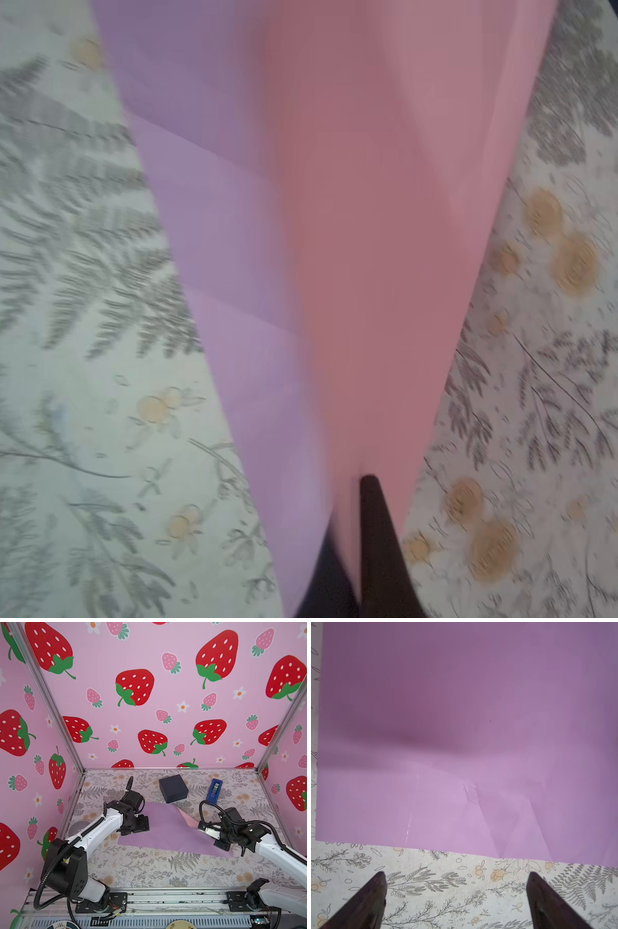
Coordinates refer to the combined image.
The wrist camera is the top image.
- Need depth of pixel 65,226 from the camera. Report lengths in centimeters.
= 17.4
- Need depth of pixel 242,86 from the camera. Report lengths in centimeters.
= 17.6
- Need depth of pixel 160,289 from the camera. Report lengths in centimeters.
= 18.0
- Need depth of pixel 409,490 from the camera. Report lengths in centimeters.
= 20.1
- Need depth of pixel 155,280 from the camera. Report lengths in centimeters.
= 18.0
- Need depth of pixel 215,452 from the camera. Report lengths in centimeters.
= 18.8
